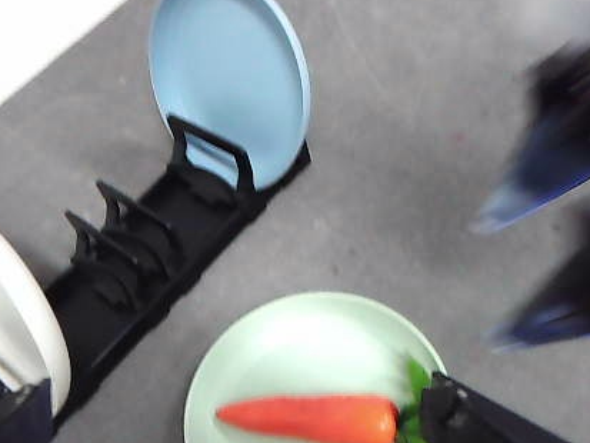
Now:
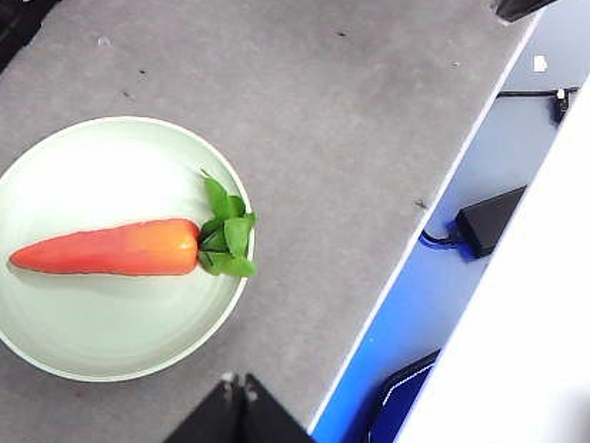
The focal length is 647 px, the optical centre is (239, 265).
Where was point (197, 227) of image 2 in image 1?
[397, 409]
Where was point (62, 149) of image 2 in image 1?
[274, 317]
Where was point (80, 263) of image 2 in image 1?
[280, 428]
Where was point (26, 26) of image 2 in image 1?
[254, 208]
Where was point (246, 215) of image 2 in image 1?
hidden
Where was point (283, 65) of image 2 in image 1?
[492, 254]
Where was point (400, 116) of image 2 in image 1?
out of view
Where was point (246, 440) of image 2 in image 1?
on the gripper
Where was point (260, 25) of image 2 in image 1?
[470, 216]
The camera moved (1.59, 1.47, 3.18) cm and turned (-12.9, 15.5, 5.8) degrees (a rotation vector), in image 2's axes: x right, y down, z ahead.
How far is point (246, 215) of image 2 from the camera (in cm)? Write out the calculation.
Same point in image 1: hidden, so can't triangulate
Depth by eye ≈ 44.9 cm
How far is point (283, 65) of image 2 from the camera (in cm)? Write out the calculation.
Same point in image 1: (492, 254)
Lens distortion: small
Without the rotation = (492, 254) rotated by (12.9, -15.5, -5.8) degrees = (300, 94)
Disparity in y = 94 - 65 = 29 px
Pixels from centre = 94 - 265 = -171 px
Depth = (focal length · move down - pixels from centre · move ahead) / disparity = (647 · 1.47 - (-171) · 3.18) / 29 = (951.09 - (-543.78)) / 29 = 1494.87 / 29 = 51.5 cm
